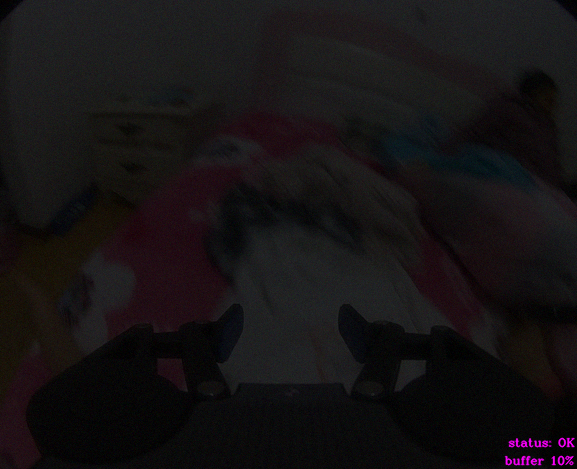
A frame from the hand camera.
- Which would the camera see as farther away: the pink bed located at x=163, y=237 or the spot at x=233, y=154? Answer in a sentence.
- That would be the spot at x=233, y=154.
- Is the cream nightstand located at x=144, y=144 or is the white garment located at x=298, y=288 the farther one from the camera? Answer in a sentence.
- The cream nightstand is the farther one.
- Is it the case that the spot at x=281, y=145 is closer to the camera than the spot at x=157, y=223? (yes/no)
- No
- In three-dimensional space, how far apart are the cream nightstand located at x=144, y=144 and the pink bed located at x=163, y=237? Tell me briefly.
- Roughly 75.2 cm in a straight line.
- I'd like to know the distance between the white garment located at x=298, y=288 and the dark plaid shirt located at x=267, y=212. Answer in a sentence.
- It's about 14.8 cm.
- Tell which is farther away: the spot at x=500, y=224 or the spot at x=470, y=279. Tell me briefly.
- The spot at x=470, y=279.
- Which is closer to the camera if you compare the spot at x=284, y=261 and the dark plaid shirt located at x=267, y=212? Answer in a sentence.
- The spot at x=284, y=261 is closest.
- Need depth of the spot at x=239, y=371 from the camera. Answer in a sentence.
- That's 27.9 cm.
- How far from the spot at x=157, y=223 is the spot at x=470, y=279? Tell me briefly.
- approx 66.3 cm
